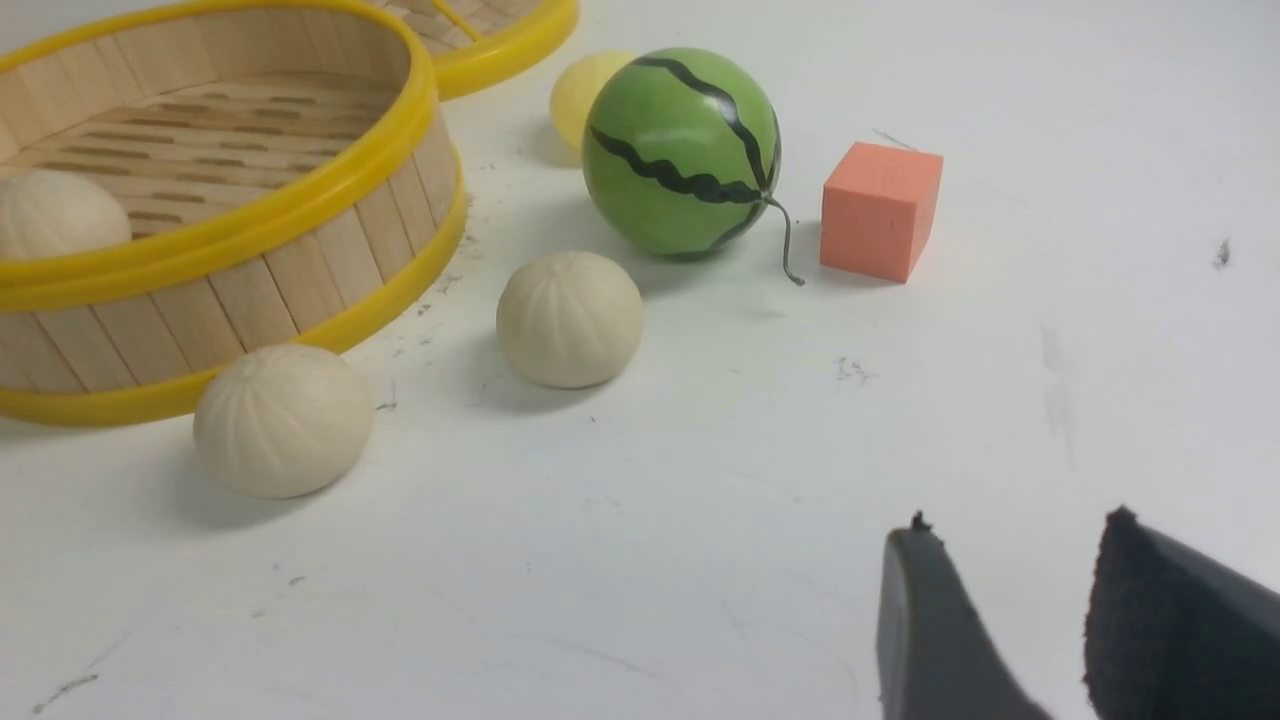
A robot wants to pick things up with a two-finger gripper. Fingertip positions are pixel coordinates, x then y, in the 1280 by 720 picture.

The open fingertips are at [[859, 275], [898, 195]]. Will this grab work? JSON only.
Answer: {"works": true}

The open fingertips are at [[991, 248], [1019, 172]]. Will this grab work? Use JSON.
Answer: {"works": false, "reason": "misses"}

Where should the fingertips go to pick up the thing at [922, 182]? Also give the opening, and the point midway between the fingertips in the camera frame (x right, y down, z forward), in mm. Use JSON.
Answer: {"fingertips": [[810, 218], [955, 249]], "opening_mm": 58, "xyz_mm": [85, -55, 350]}

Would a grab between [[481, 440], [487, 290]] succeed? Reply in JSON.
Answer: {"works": false, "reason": "slips"}

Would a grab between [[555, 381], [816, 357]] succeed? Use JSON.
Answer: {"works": false, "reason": "finger_hits_object"}

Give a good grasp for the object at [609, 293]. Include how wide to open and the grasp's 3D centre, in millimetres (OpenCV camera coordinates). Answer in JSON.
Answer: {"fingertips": [[451, 351], [698, 333]], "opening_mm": 88, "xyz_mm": [-30, -12, 318]}

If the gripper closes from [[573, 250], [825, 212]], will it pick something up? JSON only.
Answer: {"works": false, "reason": "misses"}

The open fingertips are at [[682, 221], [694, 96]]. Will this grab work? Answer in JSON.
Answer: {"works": true}

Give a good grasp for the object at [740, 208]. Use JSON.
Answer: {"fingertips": [[577, 139], [793, 150]]}

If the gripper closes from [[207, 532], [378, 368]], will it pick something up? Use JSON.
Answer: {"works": true}

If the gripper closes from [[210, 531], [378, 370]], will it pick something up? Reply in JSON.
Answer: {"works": true}

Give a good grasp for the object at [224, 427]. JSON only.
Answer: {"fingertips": [[176, 512], [408, 382]]}

